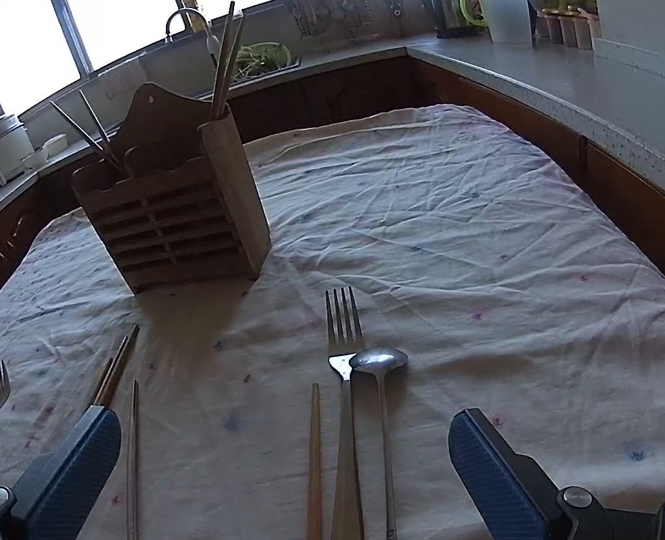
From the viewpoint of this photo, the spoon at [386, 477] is 18 centimetres away.
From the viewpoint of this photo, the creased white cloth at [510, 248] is 30 centimetres away.
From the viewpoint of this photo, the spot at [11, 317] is 42 centimetres away.
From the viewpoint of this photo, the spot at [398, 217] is 38 centimetres away.
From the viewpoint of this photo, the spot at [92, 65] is 173 centimetres away.
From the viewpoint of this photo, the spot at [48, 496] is 6 centimetres away.
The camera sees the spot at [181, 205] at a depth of 32 centimetres.
